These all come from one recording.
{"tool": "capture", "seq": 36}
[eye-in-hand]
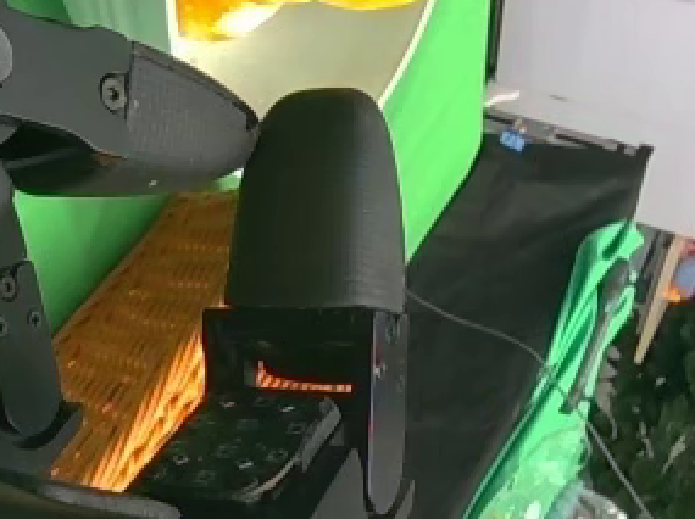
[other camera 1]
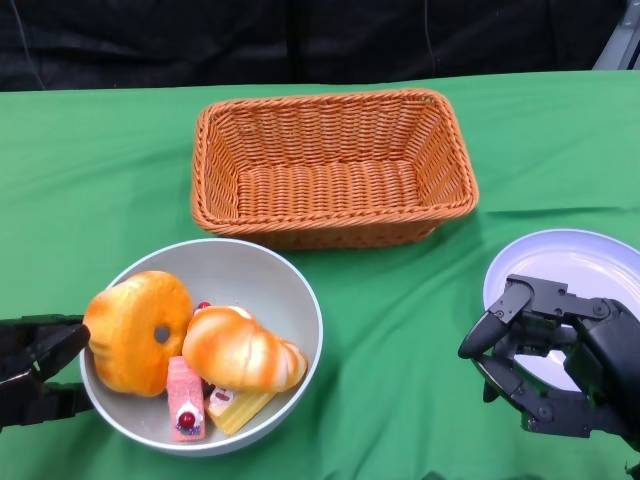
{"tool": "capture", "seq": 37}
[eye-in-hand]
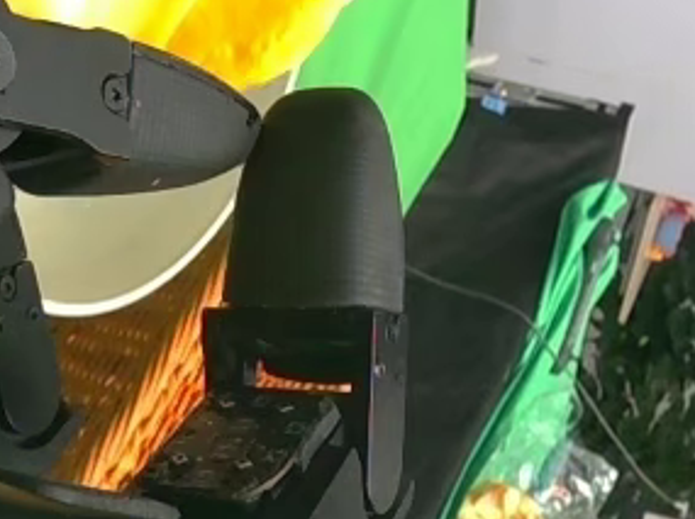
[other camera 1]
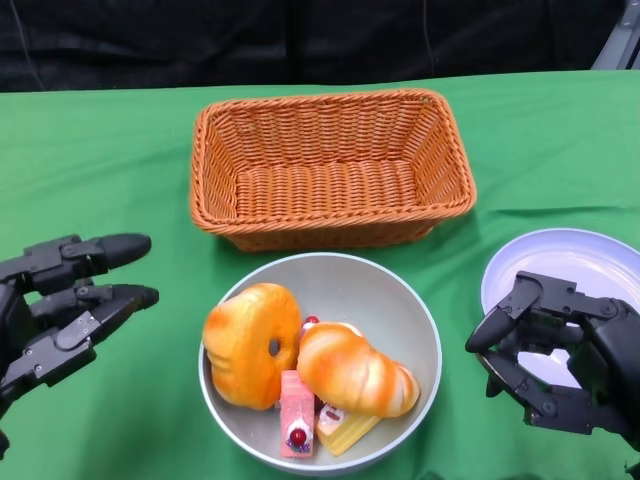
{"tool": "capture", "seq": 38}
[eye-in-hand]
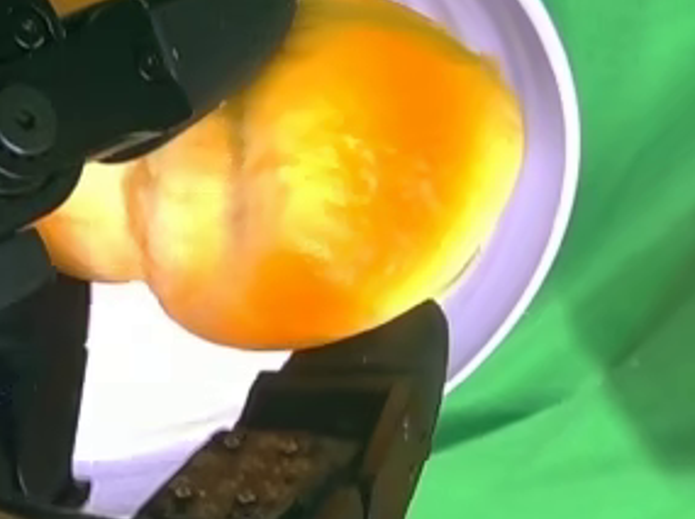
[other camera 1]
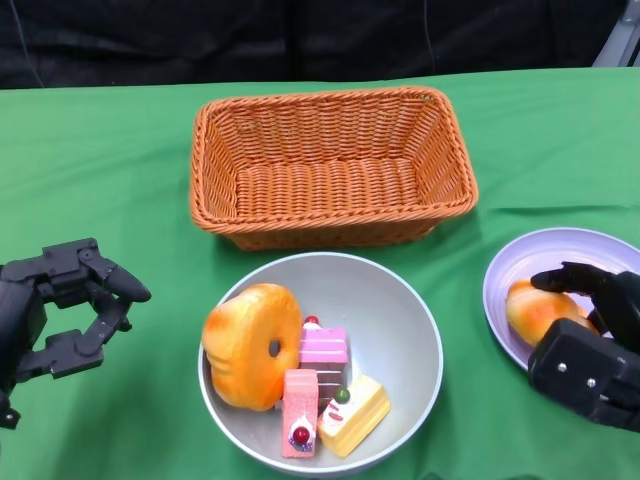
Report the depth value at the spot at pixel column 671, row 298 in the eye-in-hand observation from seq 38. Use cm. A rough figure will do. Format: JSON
{"answer_cm": 27}
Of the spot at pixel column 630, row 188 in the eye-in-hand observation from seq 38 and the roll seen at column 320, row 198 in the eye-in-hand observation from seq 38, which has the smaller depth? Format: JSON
{"answer": "roll seen at column 320, row 198 in the eye-in-hand observation from seq 38"}
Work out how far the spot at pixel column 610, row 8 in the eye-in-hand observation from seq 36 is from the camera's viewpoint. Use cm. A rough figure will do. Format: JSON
{"answer_cm": 235}
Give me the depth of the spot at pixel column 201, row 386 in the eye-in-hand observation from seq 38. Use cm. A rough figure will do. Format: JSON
{"answer_cm": 24}
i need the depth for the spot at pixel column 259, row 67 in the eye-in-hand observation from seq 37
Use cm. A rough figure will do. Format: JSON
{"answer_cm": 32}
